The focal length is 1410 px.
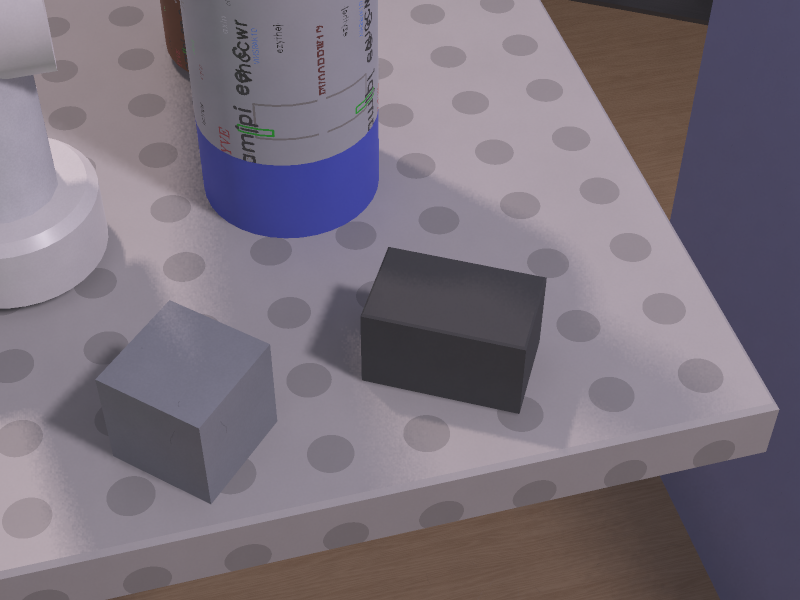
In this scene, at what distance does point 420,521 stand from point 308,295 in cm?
10.5

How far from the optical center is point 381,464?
19.89 inches

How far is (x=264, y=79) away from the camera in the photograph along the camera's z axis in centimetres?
52.6

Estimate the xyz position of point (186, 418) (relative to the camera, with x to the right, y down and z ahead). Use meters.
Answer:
(-0.071, 0.039, 0.465)

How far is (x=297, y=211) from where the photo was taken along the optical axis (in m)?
0.575

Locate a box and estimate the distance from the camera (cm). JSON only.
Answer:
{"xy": [452, 329], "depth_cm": 50.0}

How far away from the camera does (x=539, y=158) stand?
0.621 metres

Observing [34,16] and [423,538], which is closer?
[34,16]

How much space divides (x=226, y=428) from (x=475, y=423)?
0.095 m

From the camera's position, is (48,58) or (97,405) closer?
(48,58)

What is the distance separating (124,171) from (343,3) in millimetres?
151

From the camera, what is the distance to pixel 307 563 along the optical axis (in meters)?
1.558

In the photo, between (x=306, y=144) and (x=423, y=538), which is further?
(x=423, y=538)

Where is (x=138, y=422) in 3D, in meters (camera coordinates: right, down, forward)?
(-0.089, 0.042, 0.481)

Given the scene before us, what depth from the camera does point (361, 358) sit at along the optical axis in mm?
522

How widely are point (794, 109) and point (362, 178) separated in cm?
67.6

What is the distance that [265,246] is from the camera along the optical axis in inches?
22.92

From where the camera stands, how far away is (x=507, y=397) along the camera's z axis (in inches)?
20.30
